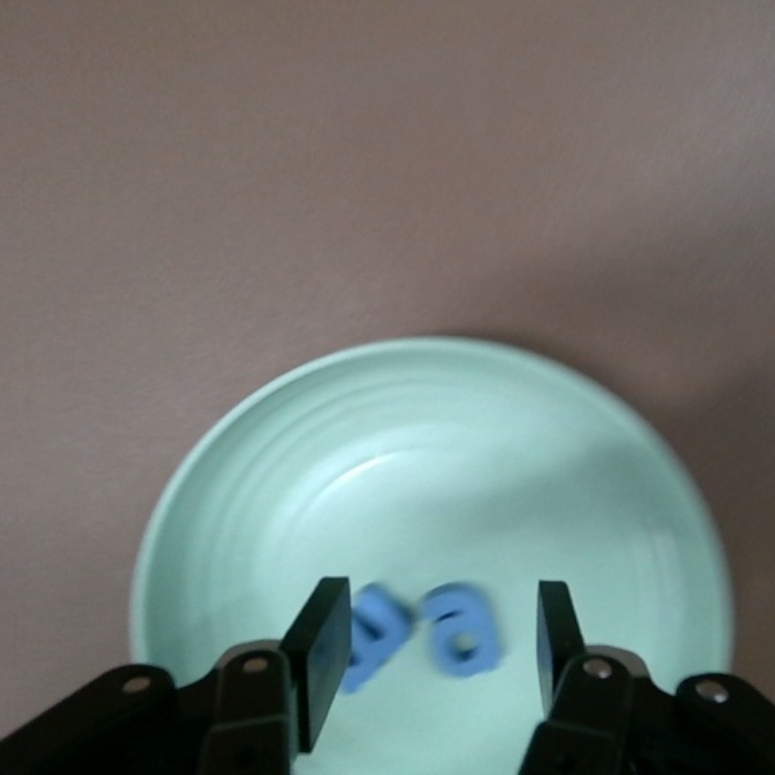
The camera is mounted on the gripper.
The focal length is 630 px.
Query: In the left-right direction, how far is the green plate near (251, 485) from the fingers?
Result: left: 72 mm
Query: What is the forward (approach-axis) distance from the jaw tips to the green plate near (251, 485)?
Result: approximately 61 mm
Query: What up/down adjustment of the end effector, in its own frame, centers it on the green plate near (251, 485)?
Result: up: 25 mm
